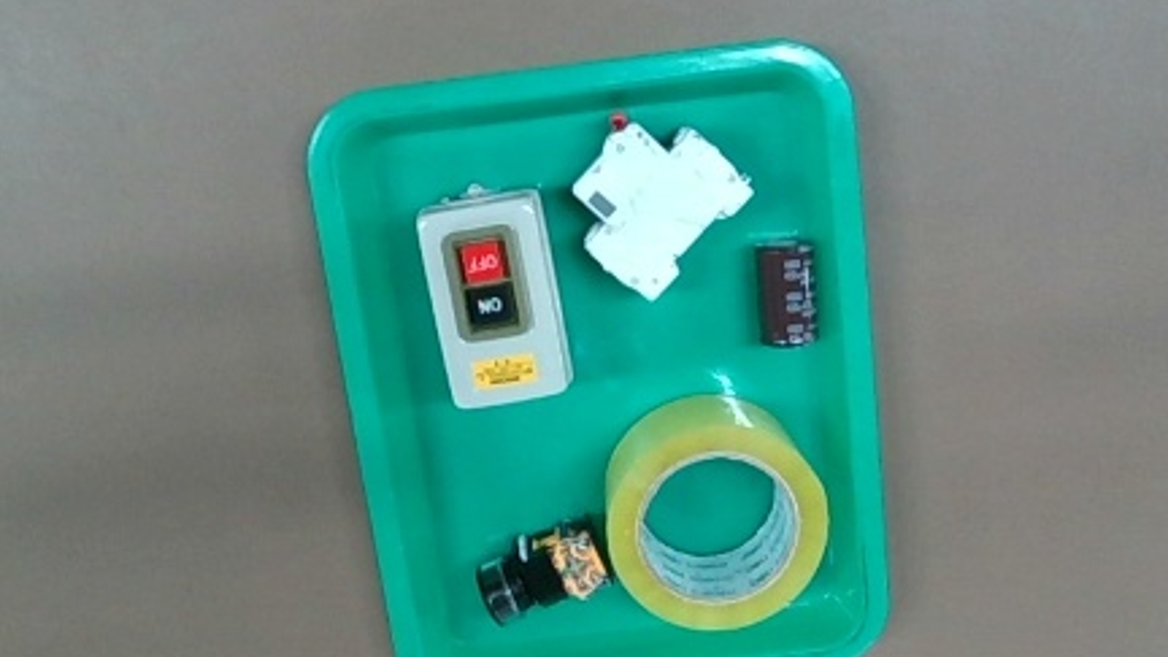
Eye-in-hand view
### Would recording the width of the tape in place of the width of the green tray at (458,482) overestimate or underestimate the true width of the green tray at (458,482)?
underestimate

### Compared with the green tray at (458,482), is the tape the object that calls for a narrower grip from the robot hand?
yes

